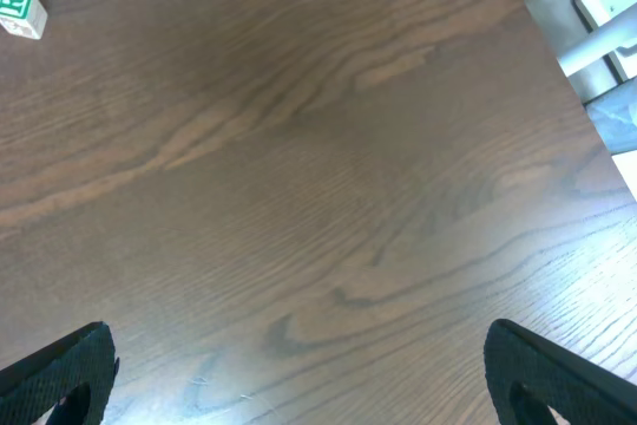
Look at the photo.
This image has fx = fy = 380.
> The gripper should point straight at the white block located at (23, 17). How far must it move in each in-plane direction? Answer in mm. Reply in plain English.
250 mm to the left and 88 mm up to line up with the white block located at (23, 17).
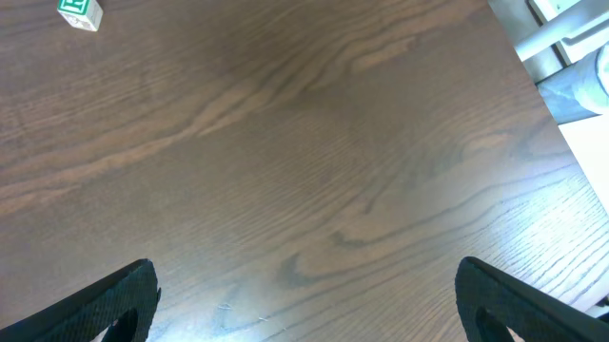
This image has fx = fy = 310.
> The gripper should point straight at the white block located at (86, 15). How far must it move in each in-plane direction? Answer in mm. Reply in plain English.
247 mm to the left and 86 mm up to line up with the white block located at (86, 15).
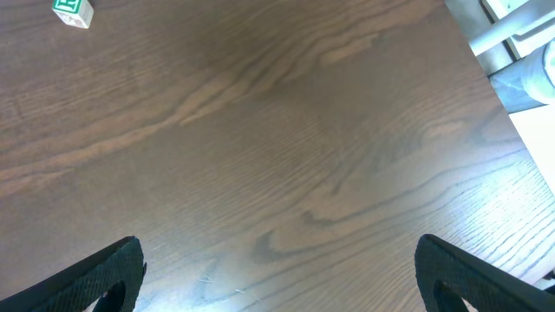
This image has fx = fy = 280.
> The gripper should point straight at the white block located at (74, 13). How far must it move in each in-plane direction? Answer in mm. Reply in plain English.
252 mm to the left and 87 mm up to line up with the white block located at (74, 13).
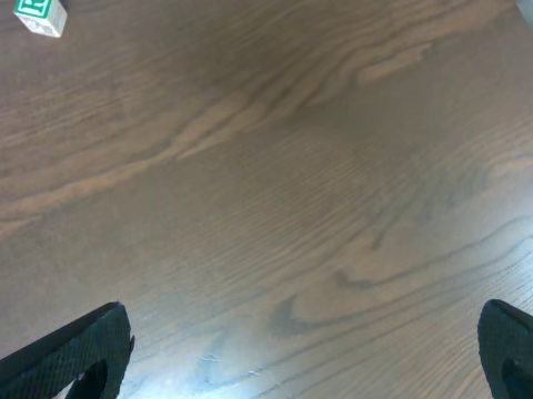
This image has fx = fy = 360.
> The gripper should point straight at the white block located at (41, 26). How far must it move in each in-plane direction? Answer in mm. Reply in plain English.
261 mm to the left and 80 mm up to line up with the white block located at (41, 26).
